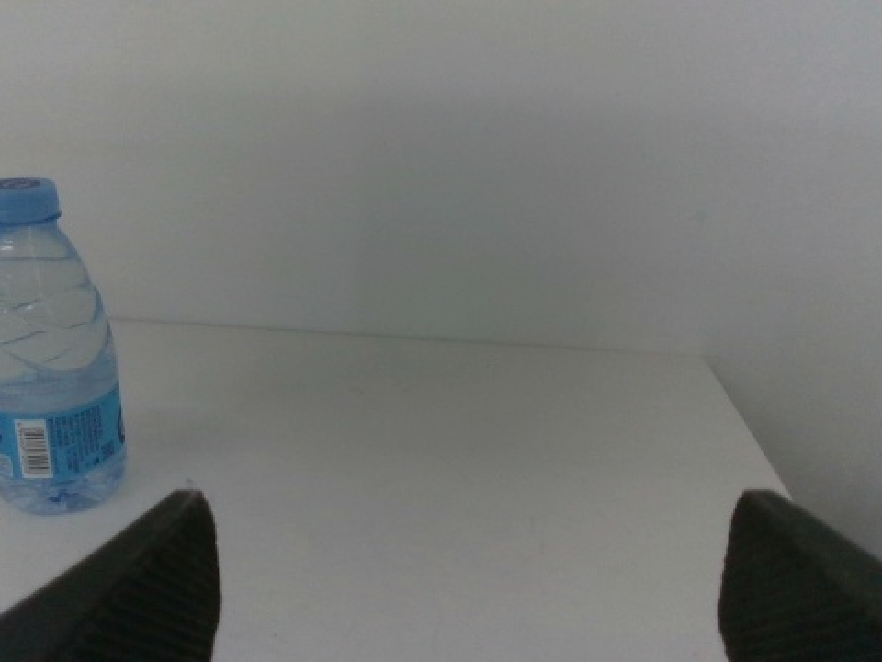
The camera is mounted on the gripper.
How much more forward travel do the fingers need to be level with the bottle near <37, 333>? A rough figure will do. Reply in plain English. Counting only the direction the gripper points, the bottle near <37, 333> is ahead of the jaw tips by 10 in.
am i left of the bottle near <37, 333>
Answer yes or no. no
